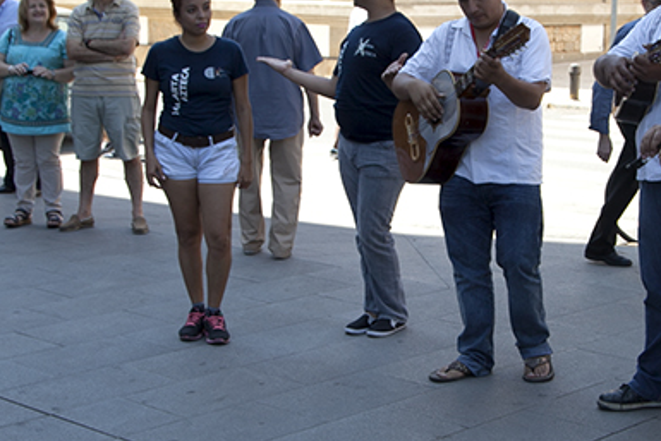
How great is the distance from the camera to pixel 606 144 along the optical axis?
25.2 ft

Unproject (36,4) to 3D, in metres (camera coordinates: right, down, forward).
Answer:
(-2.22, -1.64, 10.00)

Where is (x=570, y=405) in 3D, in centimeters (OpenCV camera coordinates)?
(108, 83, 570)

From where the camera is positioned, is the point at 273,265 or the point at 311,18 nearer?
the point at 273,265

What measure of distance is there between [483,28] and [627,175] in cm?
283

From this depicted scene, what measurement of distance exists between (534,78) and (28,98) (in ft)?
17.5

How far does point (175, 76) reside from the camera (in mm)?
6870

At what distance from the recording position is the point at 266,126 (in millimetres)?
8785

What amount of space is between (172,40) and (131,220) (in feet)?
12.2

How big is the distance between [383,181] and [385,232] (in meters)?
0.30

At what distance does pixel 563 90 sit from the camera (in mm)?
21585

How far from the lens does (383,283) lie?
6.96 m

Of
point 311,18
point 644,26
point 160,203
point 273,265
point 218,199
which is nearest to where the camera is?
point 644,26

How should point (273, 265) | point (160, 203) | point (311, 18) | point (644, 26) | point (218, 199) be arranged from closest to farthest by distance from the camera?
1. point (644, 26)
2. point (218, 199)
3. point (273, 265)
4. point (160, 203)
5. point (311, 18)

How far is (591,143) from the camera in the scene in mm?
15350

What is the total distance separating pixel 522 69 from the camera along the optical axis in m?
5.68

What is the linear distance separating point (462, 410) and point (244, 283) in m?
2.86

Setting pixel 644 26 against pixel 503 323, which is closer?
pixel 644 26

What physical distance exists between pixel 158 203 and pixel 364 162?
497cm

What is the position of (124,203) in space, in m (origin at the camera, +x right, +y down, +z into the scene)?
(-1.80, -0.15, 11.47)

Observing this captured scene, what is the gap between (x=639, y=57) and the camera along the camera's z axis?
4.80 meters

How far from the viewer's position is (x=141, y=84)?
2111 cm

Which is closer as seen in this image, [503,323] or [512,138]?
[512,138]
